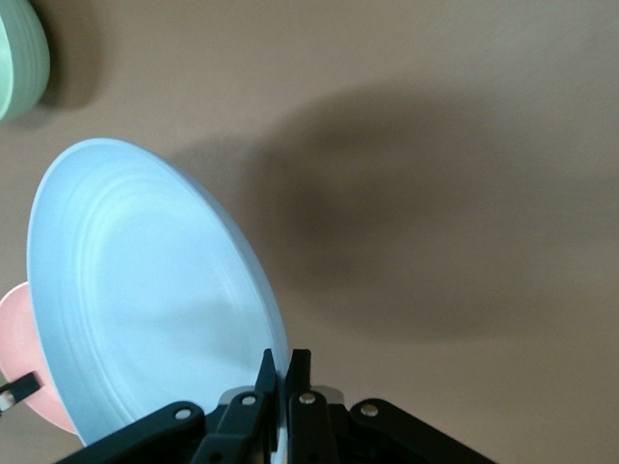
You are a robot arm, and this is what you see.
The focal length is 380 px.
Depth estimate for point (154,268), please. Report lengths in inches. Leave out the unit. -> 8.0
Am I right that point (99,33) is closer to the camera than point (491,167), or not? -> no
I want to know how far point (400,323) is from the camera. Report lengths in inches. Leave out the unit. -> 12.0
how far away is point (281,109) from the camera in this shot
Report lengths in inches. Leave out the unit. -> 11.1
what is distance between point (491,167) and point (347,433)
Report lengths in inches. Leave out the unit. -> 8.2
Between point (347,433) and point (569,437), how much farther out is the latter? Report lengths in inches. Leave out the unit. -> 7.2
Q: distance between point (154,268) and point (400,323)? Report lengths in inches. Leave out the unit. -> 7.7
